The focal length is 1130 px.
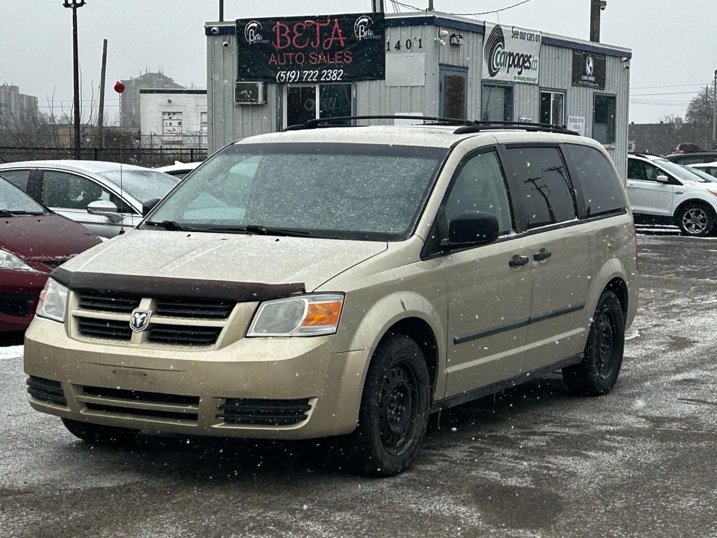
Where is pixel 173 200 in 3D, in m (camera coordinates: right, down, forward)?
(-1.05, -0.39, 6.41)

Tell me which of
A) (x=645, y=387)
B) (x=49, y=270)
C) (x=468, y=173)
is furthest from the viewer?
(x=49, y=270)

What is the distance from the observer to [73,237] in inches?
393

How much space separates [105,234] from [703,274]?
8156 mm

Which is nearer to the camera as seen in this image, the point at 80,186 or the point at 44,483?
the point at 44,483

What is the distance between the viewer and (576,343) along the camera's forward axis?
7180 millimetres

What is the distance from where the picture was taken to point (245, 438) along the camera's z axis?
5219mm

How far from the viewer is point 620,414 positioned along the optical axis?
6.99 m

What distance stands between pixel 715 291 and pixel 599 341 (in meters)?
6.54

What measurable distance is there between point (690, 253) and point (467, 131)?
13.1m

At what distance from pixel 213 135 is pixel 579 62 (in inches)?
343

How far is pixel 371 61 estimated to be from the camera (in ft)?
68.8

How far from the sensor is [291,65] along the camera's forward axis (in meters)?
21.7

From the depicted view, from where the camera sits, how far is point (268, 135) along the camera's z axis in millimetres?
6730

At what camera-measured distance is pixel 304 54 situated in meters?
21.6

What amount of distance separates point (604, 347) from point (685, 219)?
1595 cm

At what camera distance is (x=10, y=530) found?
4555 millimetres

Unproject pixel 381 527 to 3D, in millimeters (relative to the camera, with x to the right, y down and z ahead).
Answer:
(93, 1054, 4613)

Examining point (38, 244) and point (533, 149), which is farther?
point (38, 244)

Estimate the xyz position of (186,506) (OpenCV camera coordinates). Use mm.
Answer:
(-739, 1021, 4859)

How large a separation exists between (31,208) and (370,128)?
16.7ft

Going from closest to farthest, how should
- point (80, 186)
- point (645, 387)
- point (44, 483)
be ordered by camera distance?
1. point (44, 483)
2. point (645, 387)
3. point (80, 186)

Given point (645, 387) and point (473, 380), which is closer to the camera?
point (473, 380)
